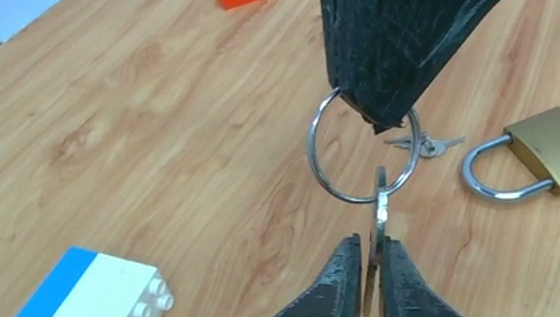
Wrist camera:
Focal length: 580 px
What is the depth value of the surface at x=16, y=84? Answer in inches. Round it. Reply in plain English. In camera coordinates, the surface at x=16, y=84 has a depth of 21 inches.
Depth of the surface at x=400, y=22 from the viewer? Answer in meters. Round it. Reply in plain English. The surface at x=400, y=22 has a depth from the camera of 0.09 meters.
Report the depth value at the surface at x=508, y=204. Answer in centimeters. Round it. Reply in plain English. From where the picture was taken, the surface at x=508, y=204 is about 37 centimeters away.
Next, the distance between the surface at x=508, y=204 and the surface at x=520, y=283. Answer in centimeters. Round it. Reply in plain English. The actual distance between the surface at x=508, y=204 and the surface at x=520, y=283 is close to 6 centimeters.
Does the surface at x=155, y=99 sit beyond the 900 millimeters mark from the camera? No
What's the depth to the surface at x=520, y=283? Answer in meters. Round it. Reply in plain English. The surface at x=520, y=283 sits 0.33 meters from the camera.
